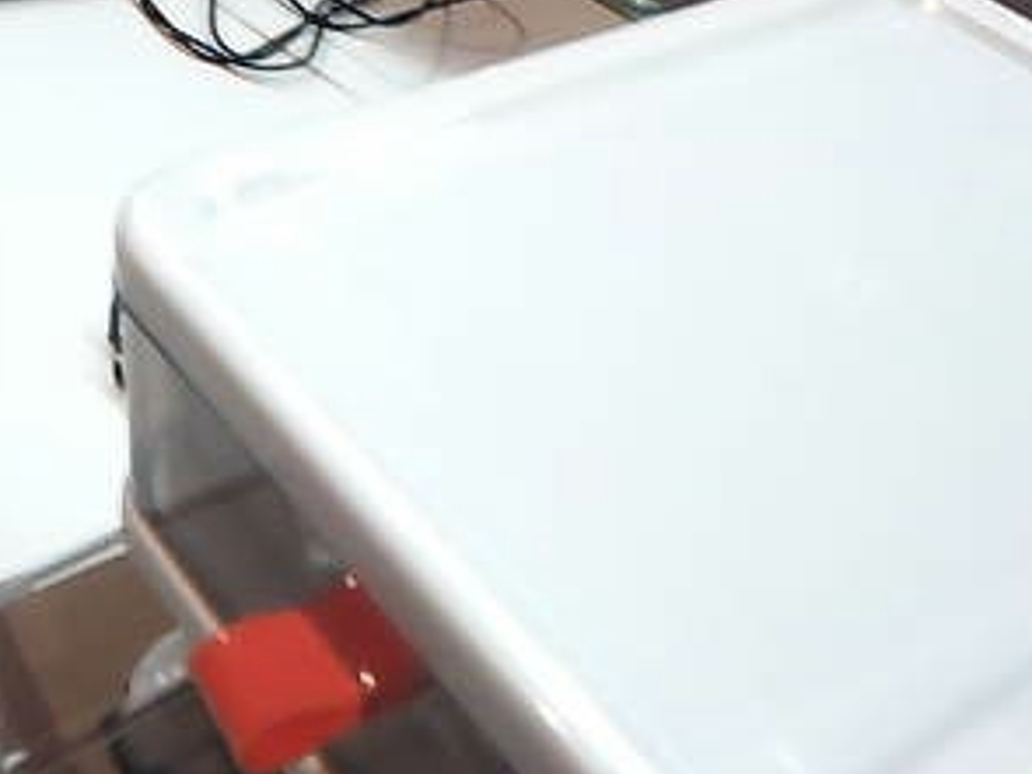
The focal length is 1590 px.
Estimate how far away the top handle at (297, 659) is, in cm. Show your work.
Real size ≈ 1.7 cm
Opposite edges: (272, 612), (337, 736)
Size in pixels = √((337 − 272)² + (736 − 612)²) = 140 px
Distance = focal length × real size ÷ size in pixels = 1590 × 1.7 ÷ 140 = 19.3 cm
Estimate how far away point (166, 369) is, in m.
0.212
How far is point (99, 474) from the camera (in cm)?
51.7
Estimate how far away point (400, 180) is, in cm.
22.4
